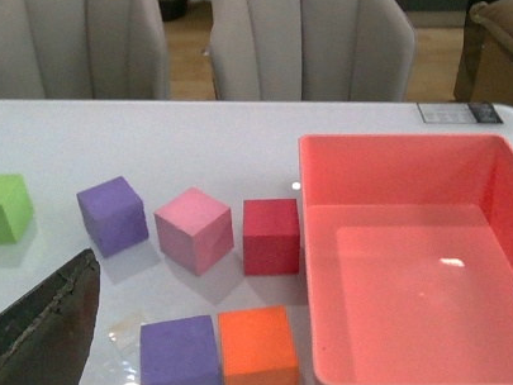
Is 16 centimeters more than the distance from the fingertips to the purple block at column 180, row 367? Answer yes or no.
No.
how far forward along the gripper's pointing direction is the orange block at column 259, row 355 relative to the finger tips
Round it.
20 centimeters.
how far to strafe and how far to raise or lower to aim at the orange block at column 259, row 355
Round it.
Left 1 centimeter, down 27 centimeters.
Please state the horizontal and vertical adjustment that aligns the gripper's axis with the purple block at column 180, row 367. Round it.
It's 8 centimeters left and 27 centimeters down in the gripper's frame.
